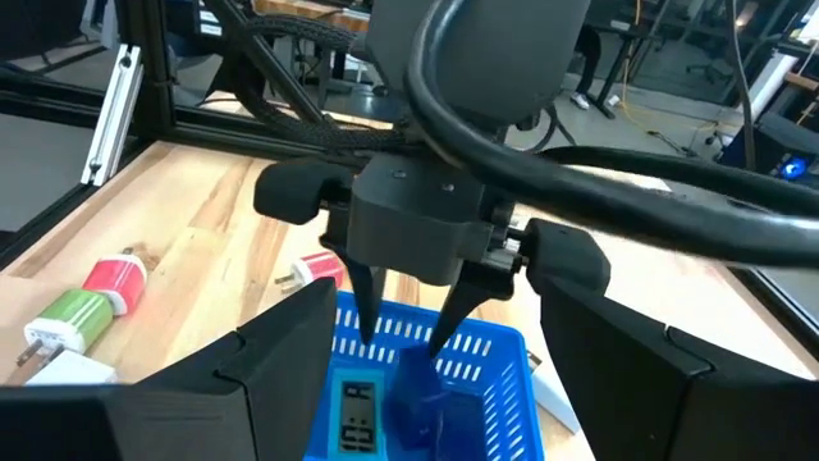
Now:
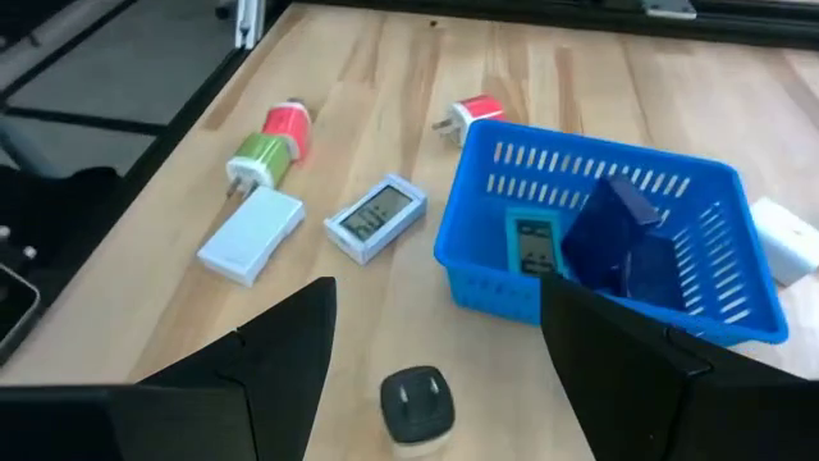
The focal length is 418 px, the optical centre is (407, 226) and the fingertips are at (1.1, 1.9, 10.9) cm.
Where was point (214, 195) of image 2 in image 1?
[4, 359]
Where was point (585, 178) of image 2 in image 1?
[407, 339]
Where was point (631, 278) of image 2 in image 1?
[442, 440]
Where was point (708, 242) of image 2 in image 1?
[506, 400]
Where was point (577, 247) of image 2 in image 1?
[395, 409]
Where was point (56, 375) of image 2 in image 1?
out of view
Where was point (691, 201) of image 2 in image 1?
[495, 360]
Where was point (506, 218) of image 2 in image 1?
[333, 380]
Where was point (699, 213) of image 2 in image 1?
[502, 370]
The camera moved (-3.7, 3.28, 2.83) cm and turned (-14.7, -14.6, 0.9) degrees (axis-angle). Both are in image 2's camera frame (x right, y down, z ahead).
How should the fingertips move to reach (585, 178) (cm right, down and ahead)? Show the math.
Same point in image 1: (407, 339)
Lens distortion: small
Corrected for the turn = (407, 339) rotated by (14.7, 14.6, -0.9) degrees = (515, 230)
Shift in x = 515 - 585 = -70 px
Pixels from centre = 515 - 407 = 108 px
Depth = (focal length * move right - pixels from centre * move ahead) / shift = (418 * (-3.7) - 108 * 2.83) / (-70) = (-1546.6 - 305.64) / (-70) = -1852.24 / (-70) = 26.5 cm
Right of the camera = (x - centre x) * depth / focal length = (585 - 407) * 26.5 / 418 = 11.3 cm
Down from the camera = (y - centre y) * depth / focal length = (178 - 226) * 26.5 / 418 = -3.0 cm
Offset = (right, down, depth) - fingertips = (11.3, -3.0, 26.5) - (1.1, 1.9, 10.9) = (10.2, -4.9, 15.6) cm
Between the fingers? no
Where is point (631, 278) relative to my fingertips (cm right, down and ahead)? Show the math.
Same point in image 1: (442, 440)
Lens distortion: small
Corrected for the turn = (442, 440) rotated by (14.7, 14.6, -0.9) degrees = (549, 324)
Shift in x = 549 - 631 = -82 px
Pixels from centre = 549 - 407 = 142 px
Depth = (focal length * move right - pixels from centre * move ahead) / shift = (418 * (-3.7) - 142 * 2.83) / (-82) = (-1546.6 - 401.86) / (-82) = -1948.46 / (-82) = 23.8 cm
Right of the camera ≈ 12.9 cm
Down from the camera ≈ 3.0 cm
Offset = (right, down, depth) - fingertips = (12.9, 3.0, 23.8) - (1.1, 1.9, 10.9) = (11.8, 1.1, 12.9) cm
Between the fingers? no
